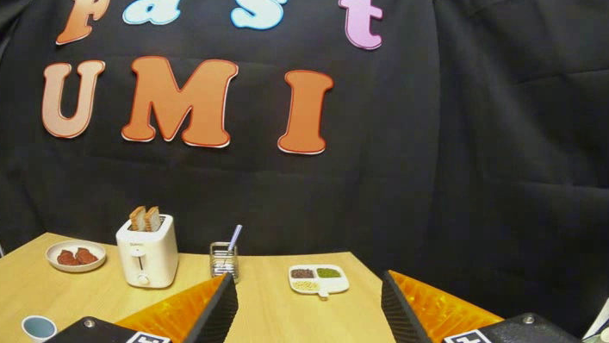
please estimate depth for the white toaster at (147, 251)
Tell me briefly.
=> The depth is 0.570 m.
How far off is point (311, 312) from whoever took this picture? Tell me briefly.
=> Estimated at 0.582 m.
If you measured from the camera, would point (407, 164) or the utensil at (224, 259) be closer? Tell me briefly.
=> The utensil at (224, 259), it seems.
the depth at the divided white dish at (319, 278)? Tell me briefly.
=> Roughly 0.727 m from the viewpoint.
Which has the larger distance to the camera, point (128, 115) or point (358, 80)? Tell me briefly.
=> I think point (358, 80).
